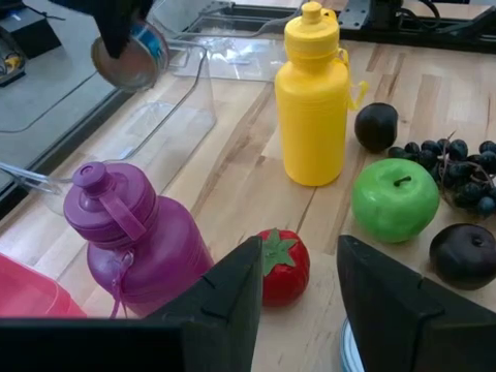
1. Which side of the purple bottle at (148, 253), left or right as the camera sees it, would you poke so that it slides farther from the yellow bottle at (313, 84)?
right
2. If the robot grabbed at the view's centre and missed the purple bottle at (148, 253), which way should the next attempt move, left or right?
left
